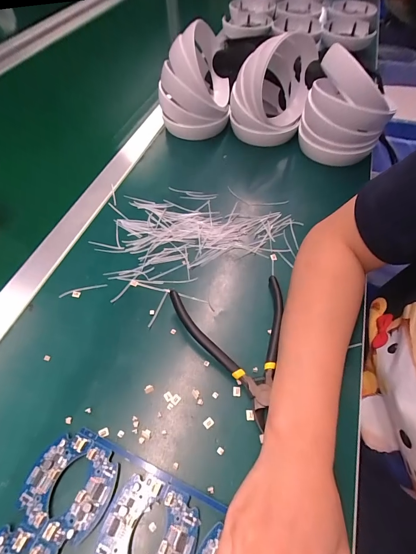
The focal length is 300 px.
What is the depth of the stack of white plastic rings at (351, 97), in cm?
43.8
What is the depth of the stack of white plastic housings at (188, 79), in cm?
45.7
